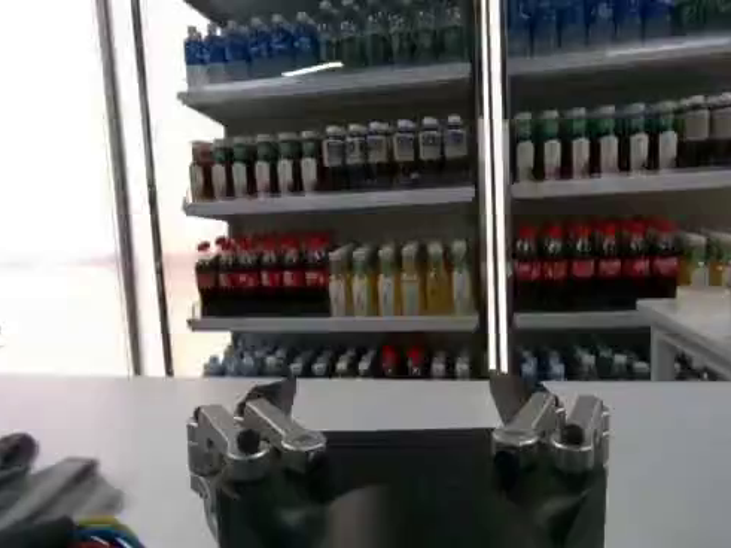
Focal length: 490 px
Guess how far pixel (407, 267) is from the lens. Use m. 1.41 metres.
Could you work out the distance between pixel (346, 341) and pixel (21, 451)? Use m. 1.20 metres.
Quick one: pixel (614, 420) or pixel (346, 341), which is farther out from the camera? Pixel (346, 341).
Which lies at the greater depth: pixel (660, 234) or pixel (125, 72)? Pixel (125, 72).
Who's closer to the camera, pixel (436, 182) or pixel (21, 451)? Pixel (21, 451).
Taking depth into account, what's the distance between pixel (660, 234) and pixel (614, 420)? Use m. 0.96 metres.
